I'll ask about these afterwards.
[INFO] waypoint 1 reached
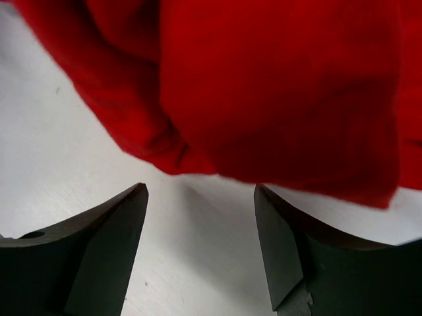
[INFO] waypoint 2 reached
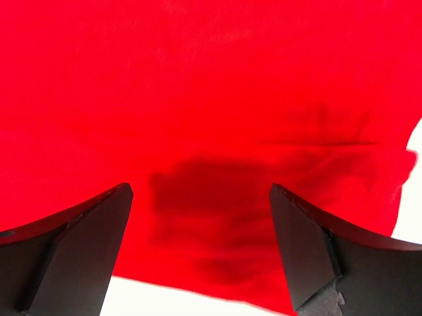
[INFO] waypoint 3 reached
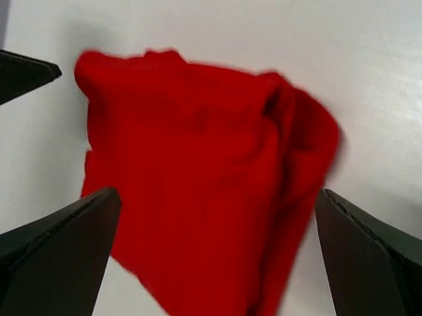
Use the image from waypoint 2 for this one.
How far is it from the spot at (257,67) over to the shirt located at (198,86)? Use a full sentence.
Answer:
The spot at (257,67) and the shirt located at (198,86) are 36 millimeters apart.
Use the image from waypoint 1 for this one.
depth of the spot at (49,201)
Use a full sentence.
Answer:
The camera sees the spot at (49,201) at a depth of 255 millimeters.
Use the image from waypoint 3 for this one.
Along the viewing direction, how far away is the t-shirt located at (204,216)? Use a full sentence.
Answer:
The t-shirt located at (204,216) is at a depth of 284 millimeters.
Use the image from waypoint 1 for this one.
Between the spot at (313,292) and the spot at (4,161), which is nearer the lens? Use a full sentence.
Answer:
Between the spot at (4,161) and the spot at (313,292), the lens is nearest to the spot at (313,292).
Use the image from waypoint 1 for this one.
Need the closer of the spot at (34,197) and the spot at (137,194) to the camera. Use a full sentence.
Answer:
Out of the spot at (34,197) and the spot at (137,194), closest to the camera is the spot at (137,194).
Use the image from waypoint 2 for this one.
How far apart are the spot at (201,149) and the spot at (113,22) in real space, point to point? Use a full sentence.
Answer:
The direct distance between the spot at (201,149) and the spot at (113,22) works out to 91 millimeters.
